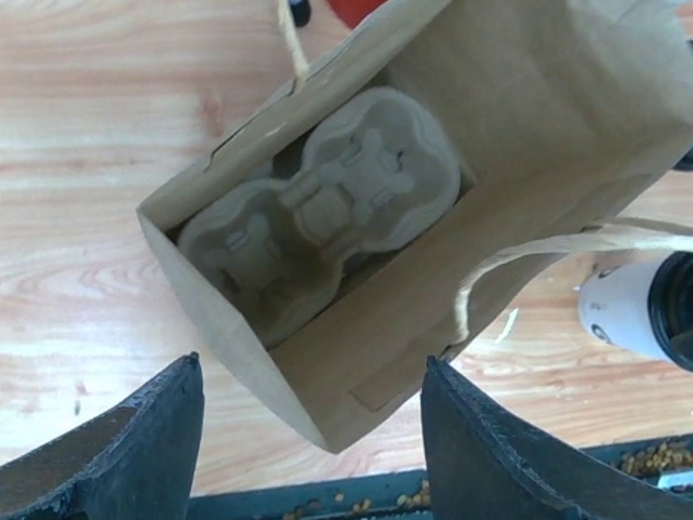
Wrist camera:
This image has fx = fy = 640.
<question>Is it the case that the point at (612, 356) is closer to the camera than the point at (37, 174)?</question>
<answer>No.</answer>
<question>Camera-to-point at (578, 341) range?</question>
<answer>55.6 cm.</answer>
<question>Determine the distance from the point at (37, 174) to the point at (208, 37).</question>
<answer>16.0 cm.</answer>
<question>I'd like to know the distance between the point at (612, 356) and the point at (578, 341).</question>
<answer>3.6 cm.</answer>
